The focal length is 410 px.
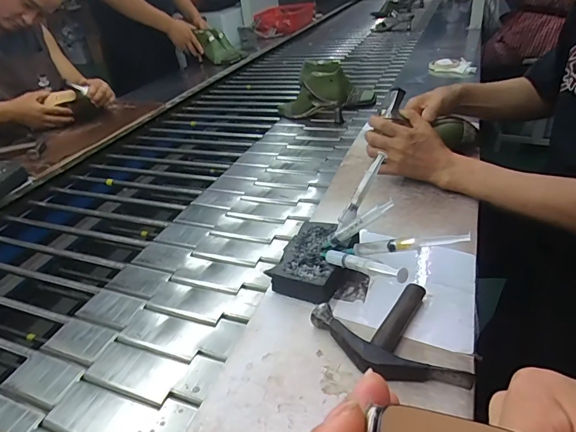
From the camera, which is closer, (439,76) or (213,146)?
(213,146)

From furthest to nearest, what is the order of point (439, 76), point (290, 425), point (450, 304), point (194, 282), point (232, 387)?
1. point (439, 76)
2. point (194, 282)
3. point (450, 304)
4. point (232, 387)
5. point (290, 425)

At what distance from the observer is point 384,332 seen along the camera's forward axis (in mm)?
437

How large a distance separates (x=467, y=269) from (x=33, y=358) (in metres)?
0.595

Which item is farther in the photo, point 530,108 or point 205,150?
point 205,150

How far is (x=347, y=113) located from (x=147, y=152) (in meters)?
0.585

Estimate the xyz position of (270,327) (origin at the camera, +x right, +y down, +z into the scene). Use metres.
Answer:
(-0.021, 0.132, 0.483)

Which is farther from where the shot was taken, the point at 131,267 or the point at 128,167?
the point at 128,167

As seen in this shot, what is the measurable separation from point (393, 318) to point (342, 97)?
0.854 meters

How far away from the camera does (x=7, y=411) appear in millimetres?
487

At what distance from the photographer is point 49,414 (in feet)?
1.576

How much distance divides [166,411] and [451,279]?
0.380m

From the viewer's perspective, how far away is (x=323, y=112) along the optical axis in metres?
1.175

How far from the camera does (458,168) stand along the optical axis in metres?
0.658

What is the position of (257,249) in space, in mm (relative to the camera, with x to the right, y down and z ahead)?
(-53, 59, 711)

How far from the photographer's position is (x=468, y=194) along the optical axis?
2.183 ft

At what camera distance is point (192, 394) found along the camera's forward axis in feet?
1.580

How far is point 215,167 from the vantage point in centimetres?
101.2

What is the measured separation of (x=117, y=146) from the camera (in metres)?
1.192

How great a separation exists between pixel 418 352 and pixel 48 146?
1.127m

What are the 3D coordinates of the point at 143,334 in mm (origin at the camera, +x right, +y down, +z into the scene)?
(-202, 166, 571)

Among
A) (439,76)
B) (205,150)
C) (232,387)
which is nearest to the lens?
(232,387)

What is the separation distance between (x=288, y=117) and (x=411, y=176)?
615mm
